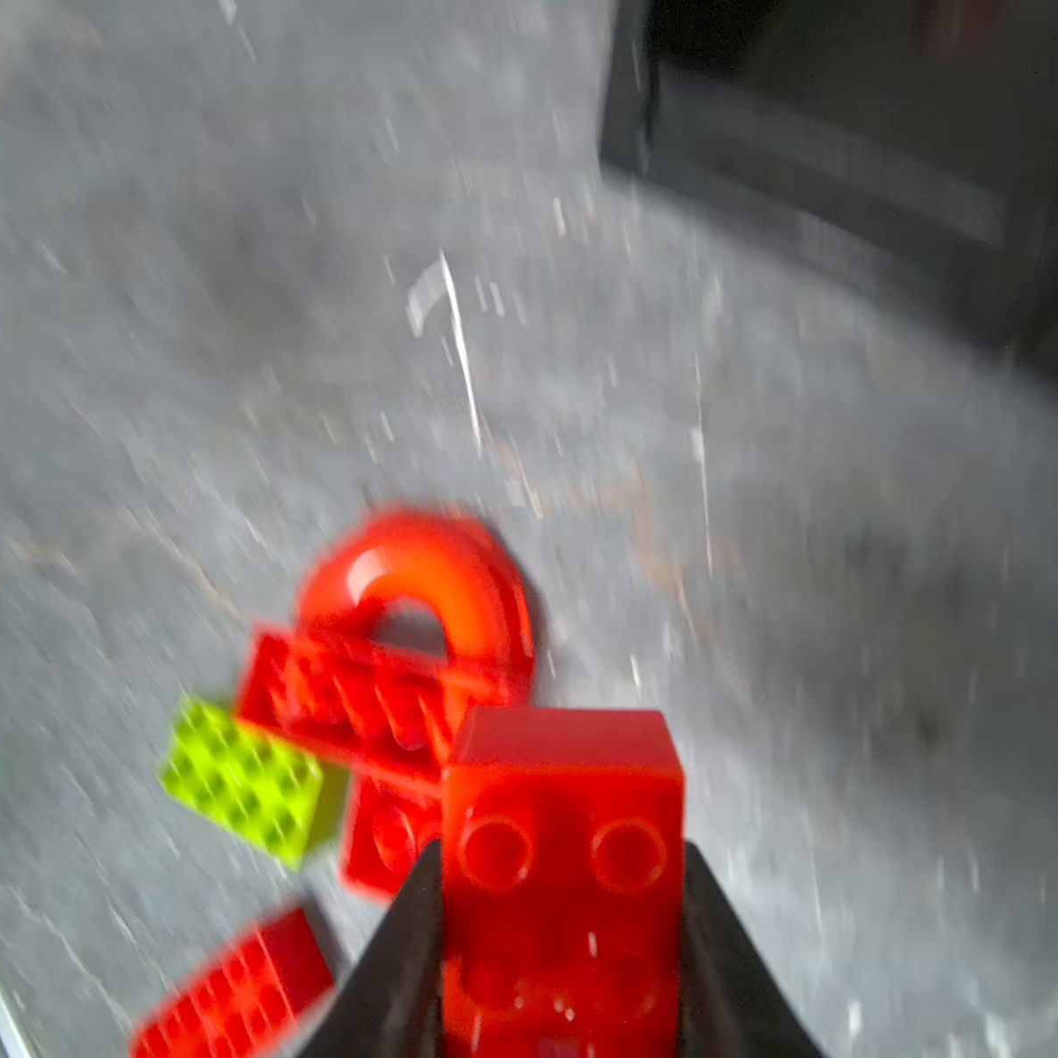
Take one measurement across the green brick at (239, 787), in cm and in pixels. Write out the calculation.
Real size ≈ 3.3 cm
Opposite edges: (218, 824), (269, 737)
Size in the image = sqrt((269 - 218)^2 + (824 - 737)^2) = 101 px
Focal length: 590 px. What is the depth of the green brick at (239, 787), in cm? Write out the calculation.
Distance = focal length * real size / size in the image = 590 * 3.3 / 101 = 19.3 cm
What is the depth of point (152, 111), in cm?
29.6
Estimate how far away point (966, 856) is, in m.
0.148
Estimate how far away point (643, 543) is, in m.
0.185
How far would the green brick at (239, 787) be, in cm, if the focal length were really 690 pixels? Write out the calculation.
Distance = focal length * real size / size in the image = 690 * 3.3 / 101 = 22.5 cm
